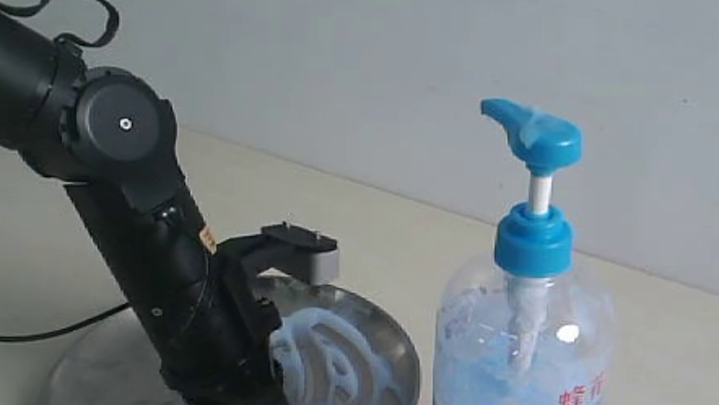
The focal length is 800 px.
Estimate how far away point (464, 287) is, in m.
0.40
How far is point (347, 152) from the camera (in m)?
0.88
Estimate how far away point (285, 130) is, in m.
0.91
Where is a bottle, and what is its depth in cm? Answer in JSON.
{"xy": [522, 340], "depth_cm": 37.1}
